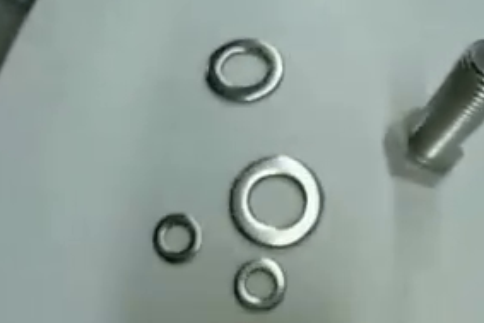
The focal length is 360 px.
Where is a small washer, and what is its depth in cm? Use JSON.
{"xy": [177, 221], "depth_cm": 13.6}
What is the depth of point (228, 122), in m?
0.150
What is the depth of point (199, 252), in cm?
13.4
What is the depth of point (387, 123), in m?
0.150
